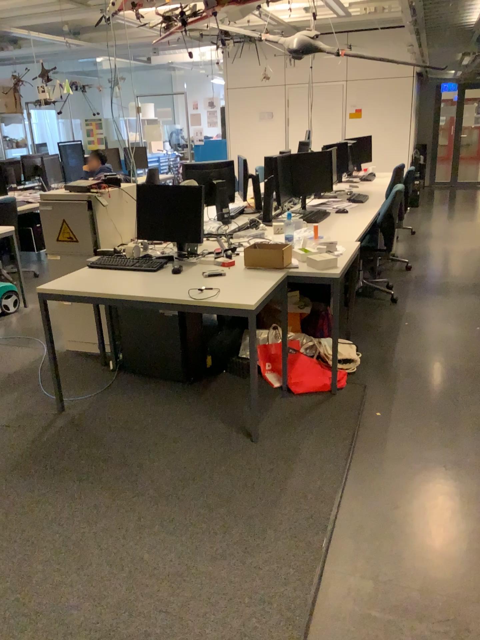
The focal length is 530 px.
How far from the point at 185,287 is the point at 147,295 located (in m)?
0.19

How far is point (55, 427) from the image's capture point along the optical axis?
282 cm

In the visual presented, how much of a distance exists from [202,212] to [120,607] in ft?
9.84

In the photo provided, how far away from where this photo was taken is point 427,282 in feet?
16.4

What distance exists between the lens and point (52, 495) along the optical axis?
7.55 feet

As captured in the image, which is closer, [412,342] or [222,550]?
[222,550]

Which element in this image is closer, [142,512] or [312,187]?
[142,512]

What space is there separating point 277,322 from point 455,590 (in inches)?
64.2

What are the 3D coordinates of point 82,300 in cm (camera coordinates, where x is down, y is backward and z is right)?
(-7, -269, -79)

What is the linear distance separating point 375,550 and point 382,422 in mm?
901

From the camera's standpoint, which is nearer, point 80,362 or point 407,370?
point 407,370

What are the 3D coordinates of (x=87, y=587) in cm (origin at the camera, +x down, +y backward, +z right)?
(94, -183, -52)

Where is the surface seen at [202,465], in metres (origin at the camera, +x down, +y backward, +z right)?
(0.70, -2.47, -0.17)

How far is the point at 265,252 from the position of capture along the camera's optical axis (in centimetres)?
304

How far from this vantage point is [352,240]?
362 cm

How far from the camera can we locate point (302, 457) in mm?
2488

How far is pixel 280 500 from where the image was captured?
7.25 feet

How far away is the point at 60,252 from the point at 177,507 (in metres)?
2.01

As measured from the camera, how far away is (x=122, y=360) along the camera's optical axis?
3480mm

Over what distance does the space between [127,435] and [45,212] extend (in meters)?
1.61

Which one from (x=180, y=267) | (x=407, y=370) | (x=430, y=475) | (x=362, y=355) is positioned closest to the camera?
(x=430, y=475)

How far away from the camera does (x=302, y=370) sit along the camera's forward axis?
10.5 ft

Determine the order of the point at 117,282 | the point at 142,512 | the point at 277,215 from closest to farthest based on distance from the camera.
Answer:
1. the point at 142,512
2. the point at 117,282
3. the point at 277,215
